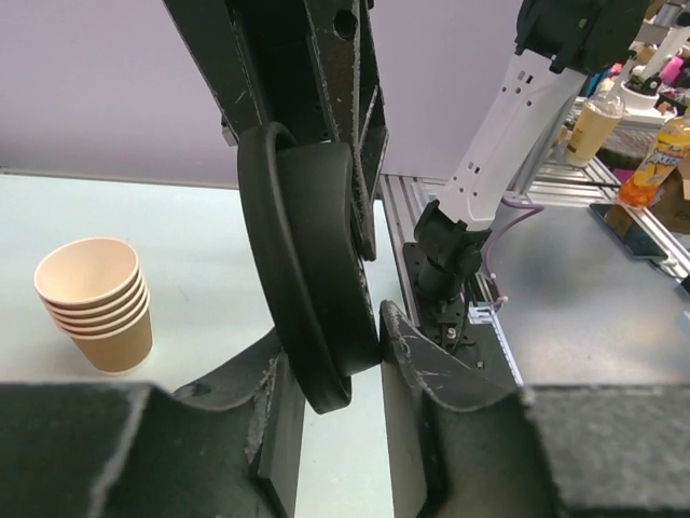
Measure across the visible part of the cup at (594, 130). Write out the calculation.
True span ≈ 8.1 cm
Edge pixels: (577, 118), (607, 139)
Apparent span = √((607 - 577)² + (139 - 118)²) = 37 px
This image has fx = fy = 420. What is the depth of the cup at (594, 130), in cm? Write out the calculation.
Depth = focal length × true span / apparent span = 420 × 8.1 / 37 = 91.9 cm
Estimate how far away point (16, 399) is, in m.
0.033
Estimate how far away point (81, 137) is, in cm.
73.9
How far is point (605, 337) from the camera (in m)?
0.611
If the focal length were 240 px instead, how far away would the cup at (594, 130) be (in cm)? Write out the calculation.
Depth = focal length × true span / apparent span = 240 × 8.1 / 37 = 52.5 cm
